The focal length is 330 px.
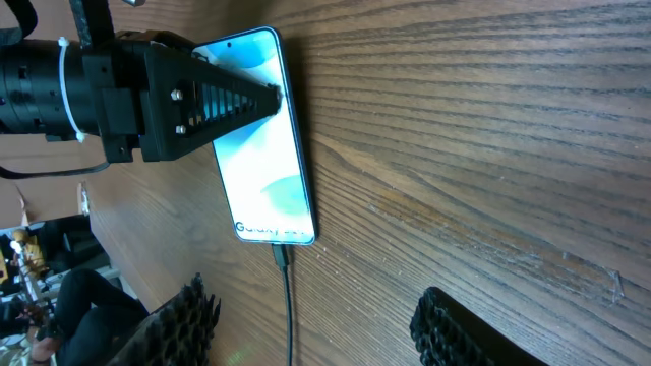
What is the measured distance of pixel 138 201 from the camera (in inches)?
20.02

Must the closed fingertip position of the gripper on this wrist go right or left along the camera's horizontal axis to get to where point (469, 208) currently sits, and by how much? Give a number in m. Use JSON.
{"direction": "right", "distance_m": 0.080}

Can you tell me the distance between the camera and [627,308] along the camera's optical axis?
14.1 centimetres

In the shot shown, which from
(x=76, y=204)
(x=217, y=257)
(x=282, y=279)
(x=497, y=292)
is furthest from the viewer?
(x=76, y=204)

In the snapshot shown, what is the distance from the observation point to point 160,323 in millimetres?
68

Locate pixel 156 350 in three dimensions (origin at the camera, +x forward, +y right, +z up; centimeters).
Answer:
(6.1, -3.1, -3.2)

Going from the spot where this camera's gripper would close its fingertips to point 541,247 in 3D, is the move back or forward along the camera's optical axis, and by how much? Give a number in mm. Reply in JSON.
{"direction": "forward", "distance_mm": 63}

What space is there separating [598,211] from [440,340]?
0.112 metres

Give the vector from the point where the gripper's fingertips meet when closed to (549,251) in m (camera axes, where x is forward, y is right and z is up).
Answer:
(0.062, 0.109, 0.001)

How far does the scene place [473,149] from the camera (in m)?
0.171

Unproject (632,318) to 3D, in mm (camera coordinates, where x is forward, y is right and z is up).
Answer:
(141, 133, -59)

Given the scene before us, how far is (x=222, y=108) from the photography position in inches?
8.22

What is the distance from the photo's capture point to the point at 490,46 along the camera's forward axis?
158mm

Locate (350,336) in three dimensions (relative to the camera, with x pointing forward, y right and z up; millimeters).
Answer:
(253, 21, -119)

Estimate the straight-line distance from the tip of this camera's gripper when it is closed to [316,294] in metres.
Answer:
0.184

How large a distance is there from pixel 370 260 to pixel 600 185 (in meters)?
0.134

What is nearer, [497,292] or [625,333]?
[625,333]

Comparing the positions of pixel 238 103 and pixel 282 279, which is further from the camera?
pixel 282 279

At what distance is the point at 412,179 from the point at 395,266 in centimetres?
6.0

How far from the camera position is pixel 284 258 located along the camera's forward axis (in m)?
0.278

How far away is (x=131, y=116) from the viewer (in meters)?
0.180

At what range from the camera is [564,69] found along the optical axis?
0.141 meters

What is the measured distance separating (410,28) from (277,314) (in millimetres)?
263

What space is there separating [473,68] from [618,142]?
6.9cm

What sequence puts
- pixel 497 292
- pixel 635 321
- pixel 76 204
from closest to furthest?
pixel 635 321
pixel 497 292
pixel 76 204

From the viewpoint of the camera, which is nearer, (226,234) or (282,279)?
(282,279)

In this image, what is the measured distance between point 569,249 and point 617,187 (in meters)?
0.034
